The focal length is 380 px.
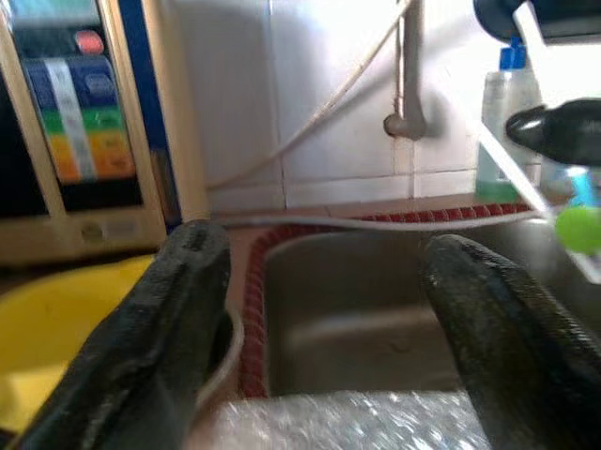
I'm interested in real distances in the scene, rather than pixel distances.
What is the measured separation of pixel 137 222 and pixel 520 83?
1.540 feet

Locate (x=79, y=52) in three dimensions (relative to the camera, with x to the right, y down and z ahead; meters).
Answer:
(-0.180, -0.141, 0.306)

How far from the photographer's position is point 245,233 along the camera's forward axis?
450mm

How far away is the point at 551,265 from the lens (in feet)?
1.555

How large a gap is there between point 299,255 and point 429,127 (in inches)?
10.27

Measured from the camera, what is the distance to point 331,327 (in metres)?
0.488

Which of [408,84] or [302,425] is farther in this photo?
[408,84]

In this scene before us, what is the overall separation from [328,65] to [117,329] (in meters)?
0.484

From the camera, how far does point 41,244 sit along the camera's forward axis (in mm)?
350

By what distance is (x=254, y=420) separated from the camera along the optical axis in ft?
0.523

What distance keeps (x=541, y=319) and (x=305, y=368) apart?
401 millimetres

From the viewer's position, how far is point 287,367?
41.8 cm

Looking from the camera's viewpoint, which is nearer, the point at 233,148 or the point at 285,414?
the point at 285,414

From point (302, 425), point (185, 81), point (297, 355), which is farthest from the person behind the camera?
point (297, 355)

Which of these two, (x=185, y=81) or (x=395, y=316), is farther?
(x=395, y=316)

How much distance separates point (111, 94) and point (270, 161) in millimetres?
229

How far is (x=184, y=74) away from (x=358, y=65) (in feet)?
0.702

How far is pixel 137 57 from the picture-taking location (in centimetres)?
31.4

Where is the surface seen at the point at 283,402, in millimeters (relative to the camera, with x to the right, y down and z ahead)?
(-8, 78, 166)

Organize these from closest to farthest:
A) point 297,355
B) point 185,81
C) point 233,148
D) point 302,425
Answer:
point 302,425
point 185,81
point 297,355
point 233,148

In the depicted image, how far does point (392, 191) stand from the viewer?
54.9 cm

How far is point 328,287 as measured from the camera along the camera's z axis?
0.481 m

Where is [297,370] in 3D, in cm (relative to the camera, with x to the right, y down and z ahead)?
(-0.5, 16.5, 42.7)
